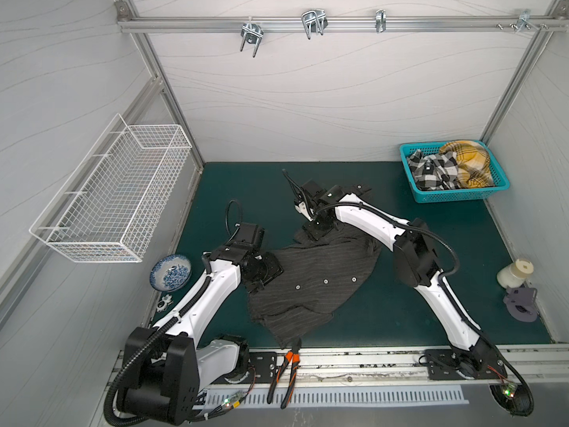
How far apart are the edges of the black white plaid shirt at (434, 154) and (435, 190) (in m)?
0.162
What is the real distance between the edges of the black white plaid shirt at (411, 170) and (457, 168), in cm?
17.5
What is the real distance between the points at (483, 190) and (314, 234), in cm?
64.8
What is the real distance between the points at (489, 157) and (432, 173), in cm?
25.4
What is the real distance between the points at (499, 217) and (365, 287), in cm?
63.3
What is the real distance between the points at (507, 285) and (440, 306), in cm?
38.4
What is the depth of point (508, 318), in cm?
83.8
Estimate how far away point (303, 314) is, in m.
0.805
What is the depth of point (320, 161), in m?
1.289
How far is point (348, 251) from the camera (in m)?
0.939
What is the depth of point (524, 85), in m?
0.978
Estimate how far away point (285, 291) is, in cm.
87.2
